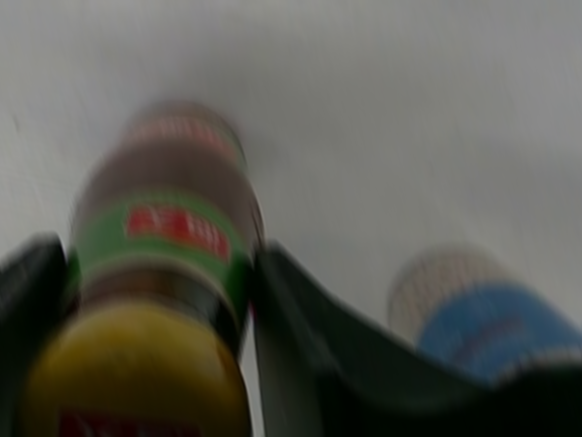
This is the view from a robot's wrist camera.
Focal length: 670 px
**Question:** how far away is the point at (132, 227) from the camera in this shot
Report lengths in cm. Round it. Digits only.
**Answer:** 12

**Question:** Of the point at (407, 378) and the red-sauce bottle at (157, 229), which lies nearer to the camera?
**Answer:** point at (407, 378)

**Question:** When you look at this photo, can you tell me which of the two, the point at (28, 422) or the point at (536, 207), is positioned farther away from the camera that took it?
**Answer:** point at (536, 207)

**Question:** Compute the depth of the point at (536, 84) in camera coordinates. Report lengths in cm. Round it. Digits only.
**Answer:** 29

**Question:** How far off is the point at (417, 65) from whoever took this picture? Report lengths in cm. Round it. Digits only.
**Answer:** 28

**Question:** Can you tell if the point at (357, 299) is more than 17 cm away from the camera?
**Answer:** yes

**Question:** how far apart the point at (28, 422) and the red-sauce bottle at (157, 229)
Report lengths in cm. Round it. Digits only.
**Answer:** 4

